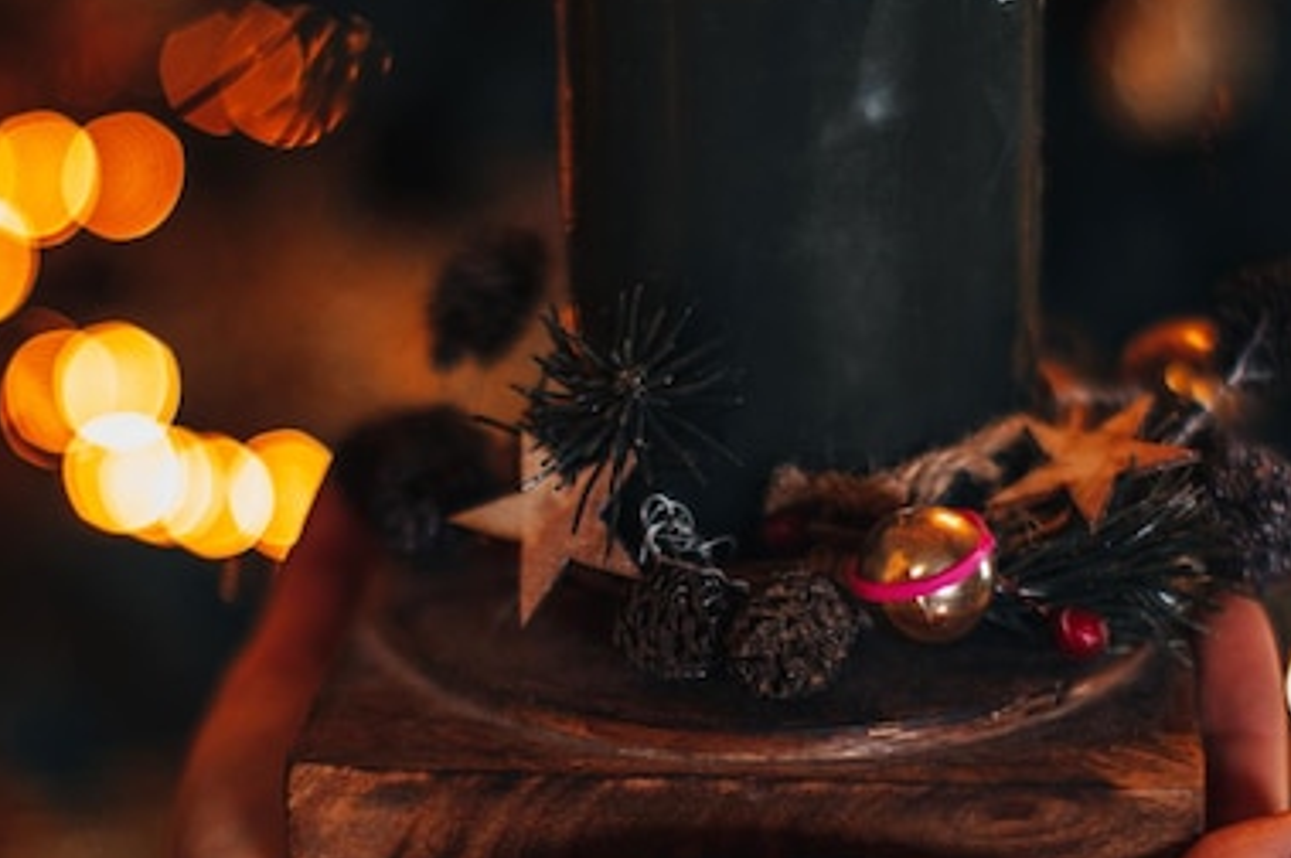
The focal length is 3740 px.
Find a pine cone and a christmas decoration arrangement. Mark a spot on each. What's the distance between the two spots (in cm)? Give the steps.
Pine cone: pixel (1258, 509), depth ≈ 54.7 cm
Christmas decoration arrangement: pixel (911, 529), depth ≈ 52.7 cm
Gap in the image plane ≈ 5.1 cm
Depth gap = 54.7 − 52.7 = 2.0 cm
Straight-line distance = √(gap in the image plane² + depth gap²) = √(5.1² + 2.0²) = 5.5 cm
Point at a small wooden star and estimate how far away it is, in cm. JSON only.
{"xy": [1088, 461], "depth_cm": 55.5}
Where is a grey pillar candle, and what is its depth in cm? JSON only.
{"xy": [809, 144], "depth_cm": 53.3}
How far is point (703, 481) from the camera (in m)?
0.556
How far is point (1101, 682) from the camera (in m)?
0.535
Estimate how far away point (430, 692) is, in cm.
53.8
